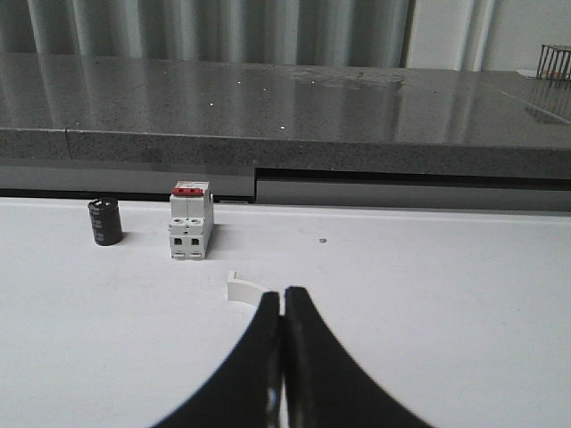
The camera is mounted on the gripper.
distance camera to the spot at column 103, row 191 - 59.3cm
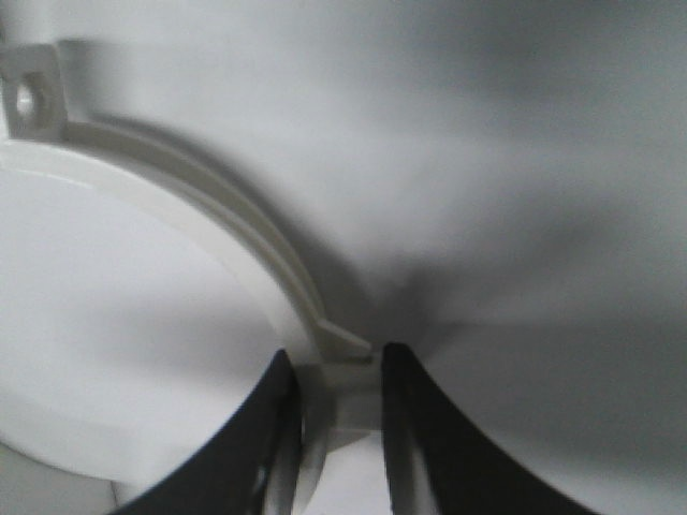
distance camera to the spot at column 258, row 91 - 10.9cm
